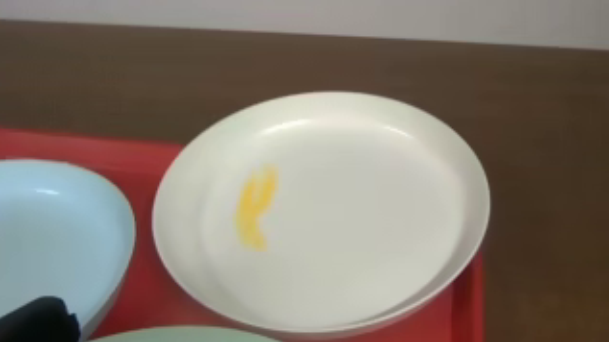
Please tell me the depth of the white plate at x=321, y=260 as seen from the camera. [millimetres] about 337 millimetres
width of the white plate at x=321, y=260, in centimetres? about 18.3 centimetres
